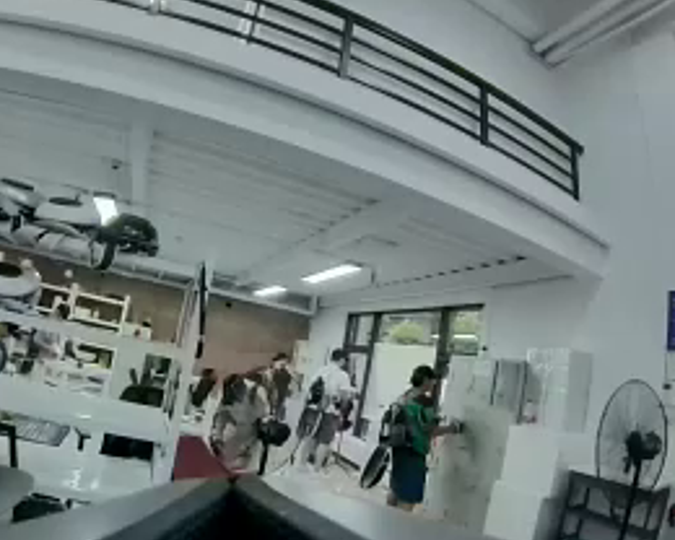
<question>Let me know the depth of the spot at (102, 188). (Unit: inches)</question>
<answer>141.9 in</answer>
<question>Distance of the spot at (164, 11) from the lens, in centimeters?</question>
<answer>205.0 cm</answer>
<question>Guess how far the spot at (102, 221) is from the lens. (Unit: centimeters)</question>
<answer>181.5 cm</answer>
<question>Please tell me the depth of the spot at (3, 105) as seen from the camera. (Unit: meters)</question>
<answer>2.152 m</answer>
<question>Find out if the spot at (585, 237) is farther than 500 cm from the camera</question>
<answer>no</answer>
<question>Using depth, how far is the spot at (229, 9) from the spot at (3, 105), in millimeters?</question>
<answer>1838 mm</answer>
